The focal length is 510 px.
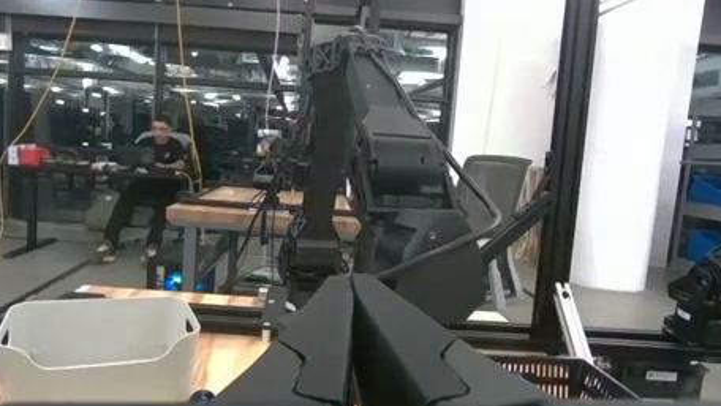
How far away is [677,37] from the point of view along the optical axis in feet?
11.61

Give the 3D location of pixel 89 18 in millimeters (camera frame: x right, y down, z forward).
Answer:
(-2006, -1371, 3577)

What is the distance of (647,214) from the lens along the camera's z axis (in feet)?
11.98

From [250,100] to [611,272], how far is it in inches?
110.79

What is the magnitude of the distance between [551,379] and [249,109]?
3396 mm

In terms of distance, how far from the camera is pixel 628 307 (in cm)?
348.8

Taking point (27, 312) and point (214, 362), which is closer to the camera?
point (27, 312)

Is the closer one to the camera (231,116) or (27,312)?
(27,312)

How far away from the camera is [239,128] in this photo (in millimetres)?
3721

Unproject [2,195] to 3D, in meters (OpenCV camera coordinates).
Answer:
(-2.671, -0.058, 3.541)

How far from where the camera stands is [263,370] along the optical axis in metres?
0.06

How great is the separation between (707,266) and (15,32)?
4320mm

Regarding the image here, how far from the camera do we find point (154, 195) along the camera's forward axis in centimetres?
354.5

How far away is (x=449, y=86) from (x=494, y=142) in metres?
0.56

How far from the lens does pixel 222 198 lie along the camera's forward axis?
7.115ft

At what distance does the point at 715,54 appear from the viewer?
12.804 ft

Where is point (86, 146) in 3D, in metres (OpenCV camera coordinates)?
(-2.050, -0.425, 3.623)

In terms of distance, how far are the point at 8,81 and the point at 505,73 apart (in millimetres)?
3624

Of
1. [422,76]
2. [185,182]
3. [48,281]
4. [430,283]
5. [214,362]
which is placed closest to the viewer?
[430,283]

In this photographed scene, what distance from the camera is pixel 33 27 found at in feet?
11.60

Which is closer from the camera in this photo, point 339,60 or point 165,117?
point 339,60

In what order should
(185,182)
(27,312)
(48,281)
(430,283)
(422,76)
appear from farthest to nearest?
(422,76), (185,182), (48,281), (27,312), (430,283)

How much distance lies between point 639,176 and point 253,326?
3548 millimetres
